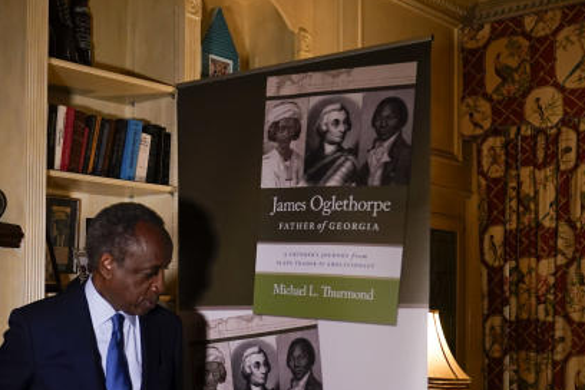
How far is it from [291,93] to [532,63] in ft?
9.04

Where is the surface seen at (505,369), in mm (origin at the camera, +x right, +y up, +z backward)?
(1090, -912, -4755)

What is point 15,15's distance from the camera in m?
2.92

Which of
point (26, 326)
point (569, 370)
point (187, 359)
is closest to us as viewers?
point (26, 326)

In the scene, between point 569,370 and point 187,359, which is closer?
point 187,359

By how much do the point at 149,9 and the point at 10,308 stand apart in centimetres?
142

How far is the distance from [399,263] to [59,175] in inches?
53.6

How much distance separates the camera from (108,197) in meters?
3.47

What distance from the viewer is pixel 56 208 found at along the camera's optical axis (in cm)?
327

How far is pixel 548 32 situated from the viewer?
479cm

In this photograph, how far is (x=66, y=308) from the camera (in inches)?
81.2

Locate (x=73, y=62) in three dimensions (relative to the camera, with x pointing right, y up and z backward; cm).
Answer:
(-78, 47, -314)

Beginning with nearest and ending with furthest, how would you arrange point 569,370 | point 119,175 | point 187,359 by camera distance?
point 187,359, point 119,175, point 569,370

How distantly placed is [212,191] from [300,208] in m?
0.29

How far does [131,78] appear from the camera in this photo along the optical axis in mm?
3283

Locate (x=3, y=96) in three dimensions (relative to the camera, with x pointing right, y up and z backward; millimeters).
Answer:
(-966, 334, -2910)

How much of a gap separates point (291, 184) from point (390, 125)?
293 mm

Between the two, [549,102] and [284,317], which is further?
[549,102]

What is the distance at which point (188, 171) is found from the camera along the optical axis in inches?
99.3

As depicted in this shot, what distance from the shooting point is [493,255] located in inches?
192

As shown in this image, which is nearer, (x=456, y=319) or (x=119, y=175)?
(x=119, y=175)

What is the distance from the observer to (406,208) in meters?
2.19

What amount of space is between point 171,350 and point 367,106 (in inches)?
31.0
